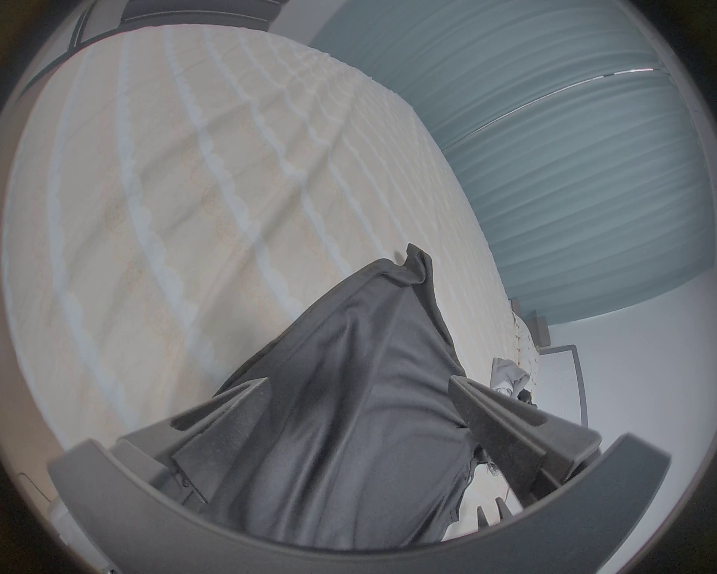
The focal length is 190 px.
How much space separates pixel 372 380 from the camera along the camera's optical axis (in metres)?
0.18

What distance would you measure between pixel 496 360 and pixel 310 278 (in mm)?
686

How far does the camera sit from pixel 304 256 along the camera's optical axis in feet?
0.58

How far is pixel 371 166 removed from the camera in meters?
0.30

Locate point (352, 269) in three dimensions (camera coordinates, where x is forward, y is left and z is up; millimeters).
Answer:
(216, 5, 19)

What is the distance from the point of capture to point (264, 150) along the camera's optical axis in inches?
6.65

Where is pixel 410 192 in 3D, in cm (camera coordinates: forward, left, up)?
(38.9, -11.7, 20.4)

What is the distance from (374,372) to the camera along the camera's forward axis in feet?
0.60

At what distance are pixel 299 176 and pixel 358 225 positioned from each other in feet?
0.30

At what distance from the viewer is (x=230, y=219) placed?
13.7 centimetres

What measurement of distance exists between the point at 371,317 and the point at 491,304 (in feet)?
2.32

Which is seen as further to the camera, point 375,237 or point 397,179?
point 397,179

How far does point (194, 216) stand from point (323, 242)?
121 millimetres

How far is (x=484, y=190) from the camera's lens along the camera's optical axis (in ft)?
3.70

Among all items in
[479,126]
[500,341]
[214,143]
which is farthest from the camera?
[479,126]

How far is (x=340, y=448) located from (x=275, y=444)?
0.06 m

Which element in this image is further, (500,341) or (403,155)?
(500,341)

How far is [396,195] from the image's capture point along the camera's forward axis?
0.34 m

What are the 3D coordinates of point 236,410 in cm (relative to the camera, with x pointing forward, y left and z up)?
(6.1, 4.8, -4.9)

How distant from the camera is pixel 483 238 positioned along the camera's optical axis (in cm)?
94.3

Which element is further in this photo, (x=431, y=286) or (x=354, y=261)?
(x=431, y=286)

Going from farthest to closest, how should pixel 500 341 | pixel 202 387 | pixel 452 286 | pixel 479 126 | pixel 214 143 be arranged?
pixel 479 126, pixel 500 341, pixel 452 286, pixel 214 143, pixel 202 387

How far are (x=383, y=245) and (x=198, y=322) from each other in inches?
9.08
